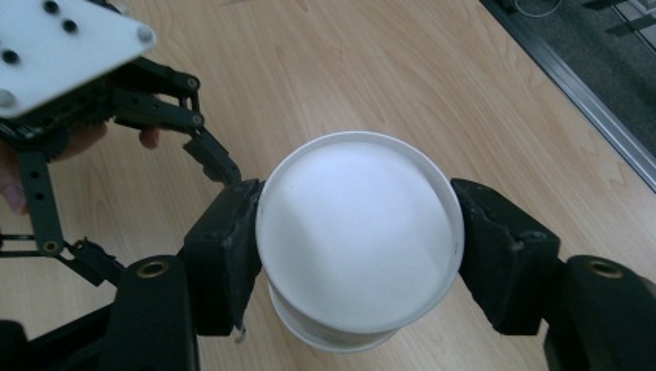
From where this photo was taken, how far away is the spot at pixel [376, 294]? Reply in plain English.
The spot at pixel [376, 294] sits 83 millimetres from the camera.
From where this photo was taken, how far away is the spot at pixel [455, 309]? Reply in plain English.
The spot at pixel [455, 309] sits 277 millimetres from the camera.
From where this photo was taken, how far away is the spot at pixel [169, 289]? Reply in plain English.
The spot at pixel [169, 289] sits 62 millimetres from the camera.
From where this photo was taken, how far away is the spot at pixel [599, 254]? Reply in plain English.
The spot at pixel [599, 254] sits 293 millimetres from the camera.
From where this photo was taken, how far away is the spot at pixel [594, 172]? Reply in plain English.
The spot at pixel [594, 172] sits 321 millimetres from the camera.
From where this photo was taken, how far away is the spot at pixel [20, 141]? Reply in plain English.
The spot at pixel [20, 141] sits 149 millimetres from the camera.
